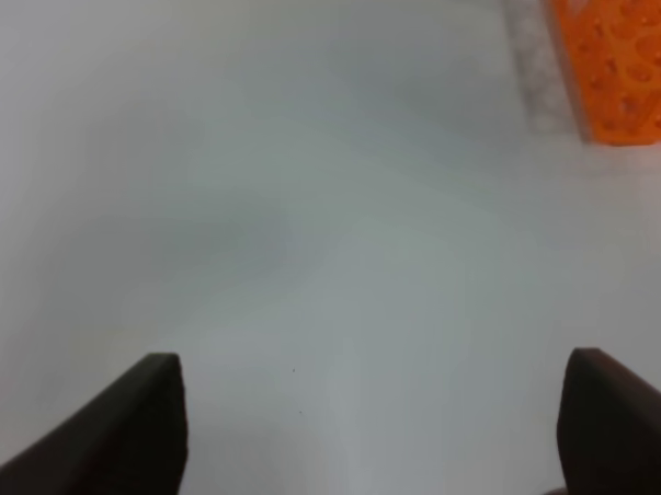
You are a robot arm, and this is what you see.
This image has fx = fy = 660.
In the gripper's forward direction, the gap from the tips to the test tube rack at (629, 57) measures 31 cm.
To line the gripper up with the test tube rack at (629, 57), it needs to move 16 cm right.
